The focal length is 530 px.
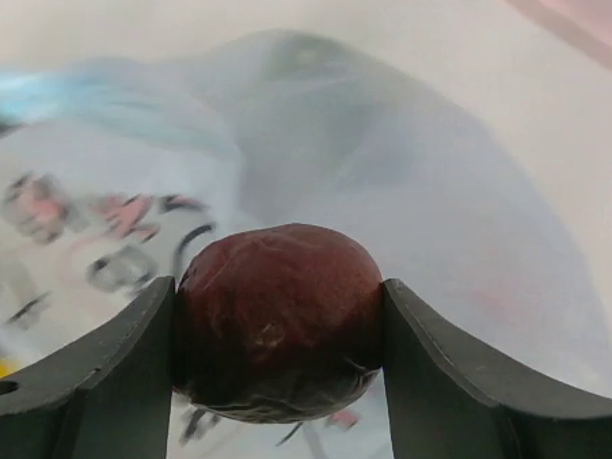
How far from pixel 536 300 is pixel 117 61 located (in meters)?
0.396

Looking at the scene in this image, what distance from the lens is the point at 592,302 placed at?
1.386ft

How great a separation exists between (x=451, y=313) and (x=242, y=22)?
0.996 ft

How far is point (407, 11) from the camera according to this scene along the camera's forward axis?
1.594 feet

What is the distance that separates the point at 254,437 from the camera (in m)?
0.381

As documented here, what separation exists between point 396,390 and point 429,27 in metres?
0.431

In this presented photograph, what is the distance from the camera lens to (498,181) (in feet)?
1.446

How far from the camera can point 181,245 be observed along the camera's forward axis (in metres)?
0.413

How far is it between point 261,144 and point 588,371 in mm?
308

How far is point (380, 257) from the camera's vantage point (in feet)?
1.373

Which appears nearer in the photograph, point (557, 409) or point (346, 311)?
point (557, 409)

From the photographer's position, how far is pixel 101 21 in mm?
463

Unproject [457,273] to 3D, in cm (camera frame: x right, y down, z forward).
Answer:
(11.7, 3.3, 41.8)

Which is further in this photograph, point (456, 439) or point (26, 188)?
point (26, 188)

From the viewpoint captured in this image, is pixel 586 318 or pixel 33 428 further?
pixel 586 318

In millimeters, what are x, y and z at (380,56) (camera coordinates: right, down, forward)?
(65, -152, 470)

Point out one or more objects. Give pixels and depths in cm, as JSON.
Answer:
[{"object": "dark red fruit", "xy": [278, 322], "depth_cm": 13.6}]

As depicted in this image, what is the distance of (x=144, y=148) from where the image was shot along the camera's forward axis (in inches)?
17.06
